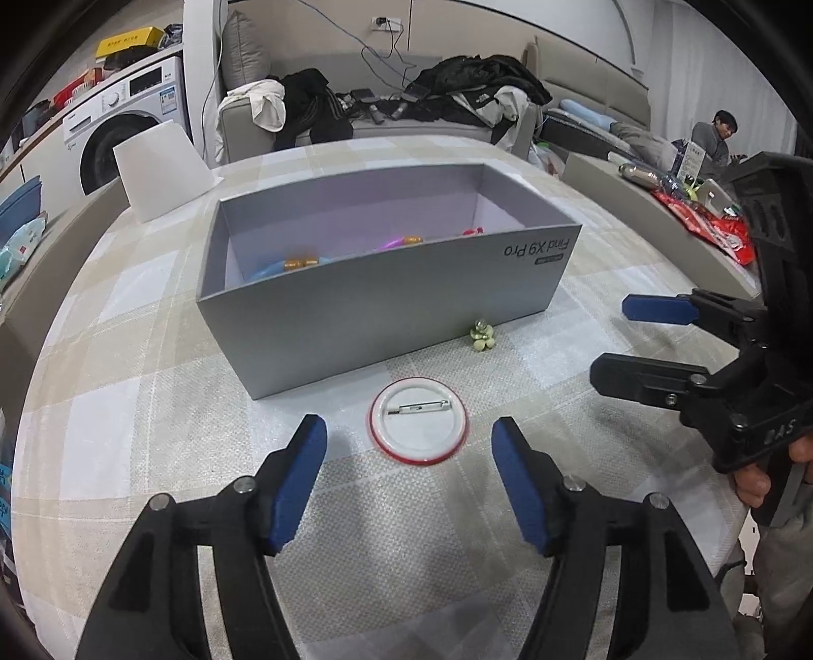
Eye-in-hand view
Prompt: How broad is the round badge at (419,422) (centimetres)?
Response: approx. 4 centimetres

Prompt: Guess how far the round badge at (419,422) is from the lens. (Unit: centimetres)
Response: approx. 13 centimetres

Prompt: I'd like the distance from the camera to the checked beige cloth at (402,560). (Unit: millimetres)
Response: approx. 95 millimetres

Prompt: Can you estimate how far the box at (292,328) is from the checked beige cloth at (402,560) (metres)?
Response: approx. 0.10 metres

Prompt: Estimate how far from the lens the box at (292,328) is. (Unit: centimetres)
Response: approx. 11 centimetres

